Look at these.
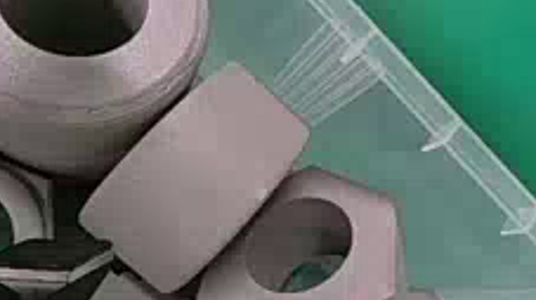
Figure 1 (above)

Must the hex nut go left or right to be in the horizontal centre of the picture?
left
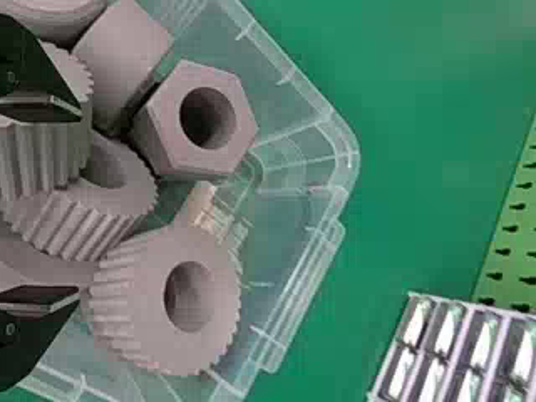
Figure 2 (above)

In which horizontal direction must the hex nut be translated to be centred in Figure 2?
right
